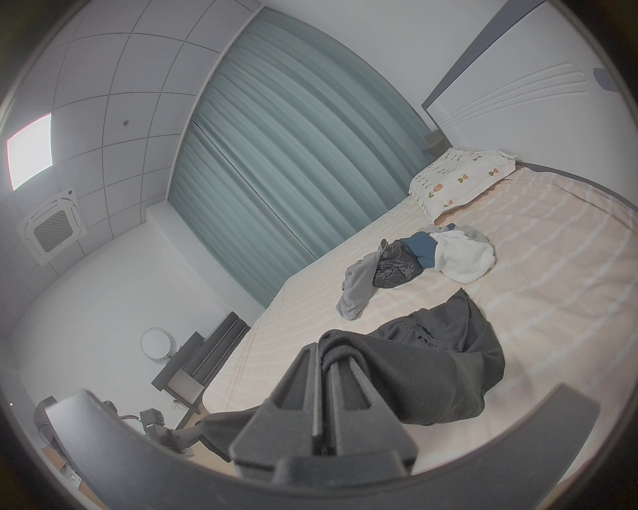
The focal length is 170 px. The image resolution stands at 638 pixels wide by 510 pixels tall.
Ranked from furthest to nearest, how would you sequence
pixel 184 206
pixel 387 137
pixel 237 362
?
pixel 184 206 → pixel 387 137 → pixel 237 362

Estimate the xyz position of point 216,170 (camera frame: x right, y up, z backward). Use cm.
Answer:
(-131.0, 109.7, -187.6)

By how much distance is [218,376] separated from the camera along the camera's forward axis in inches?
37.64

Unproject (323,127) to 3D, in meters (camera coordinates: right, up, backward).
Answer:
(0.050, 1.152, -1.325)

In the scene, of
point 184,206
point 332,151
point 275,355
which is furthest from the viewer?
point 184,206

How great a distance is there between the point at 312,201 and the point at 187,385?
9.572 ft

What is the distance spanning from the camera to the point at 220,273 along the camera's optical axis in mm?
2732

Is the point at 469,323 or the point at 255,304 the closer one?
the point at 469,323

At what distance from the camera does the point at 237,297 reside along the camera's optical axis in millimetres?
2769

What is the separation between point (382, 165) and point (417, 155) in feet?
1.058

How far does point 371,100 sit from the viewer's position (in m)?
1.095

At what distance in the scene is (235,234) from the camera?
232.5 centimetres

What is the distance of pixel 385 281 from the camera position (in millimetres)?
554

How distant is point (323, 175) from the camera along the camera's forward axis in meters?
1.563

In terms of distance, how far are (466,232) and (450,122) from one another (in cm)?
81.3

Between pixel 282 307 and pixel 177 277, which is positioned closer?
pixel 282 307

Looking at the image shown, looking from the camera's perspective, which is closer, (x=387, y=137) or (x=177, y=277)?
(x=387, y=137)

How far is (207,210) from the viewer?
228.0cm

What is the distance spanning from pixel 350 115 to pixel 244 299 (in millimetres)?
3006

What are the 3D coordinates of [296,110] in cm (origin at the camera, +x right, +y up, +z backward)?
(-20.2, 135.0, -129.7)

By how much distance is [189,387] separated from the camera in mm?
1635

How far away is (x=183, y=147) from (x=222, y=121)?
0.917 meters

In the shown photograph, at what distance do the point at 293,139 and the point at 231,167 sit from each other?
880 millimetres
